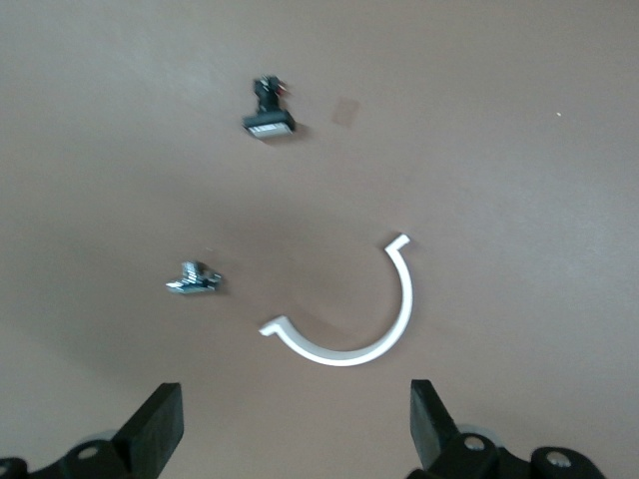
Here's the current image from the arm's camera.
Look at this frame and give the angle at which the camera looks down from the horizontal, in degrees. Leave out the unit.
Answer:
79
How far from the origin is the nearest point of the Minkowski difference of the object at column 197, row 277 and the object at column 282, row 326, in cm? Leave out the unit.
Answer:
7.0
